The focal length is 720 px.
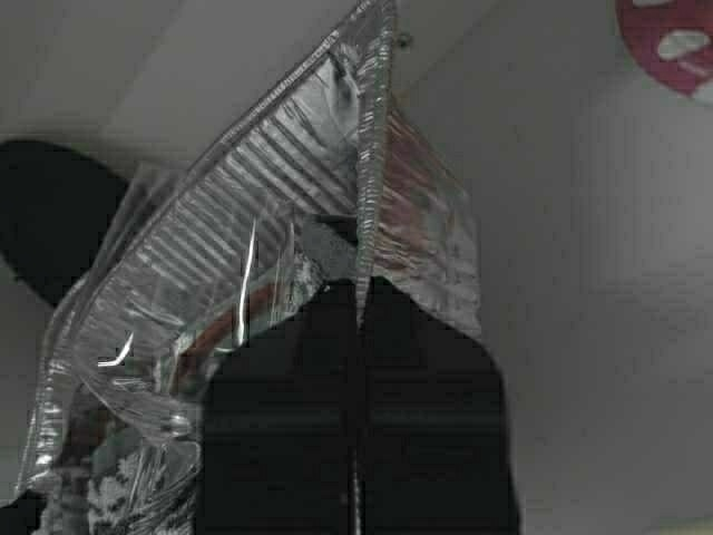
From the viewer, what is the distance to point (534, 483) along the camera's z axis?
615 mm

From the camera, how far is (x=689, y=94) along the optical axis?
39.4 cm

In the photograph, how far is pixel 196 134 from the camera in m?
0.563

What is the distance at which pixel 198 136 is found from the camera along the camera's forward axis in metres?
0.564
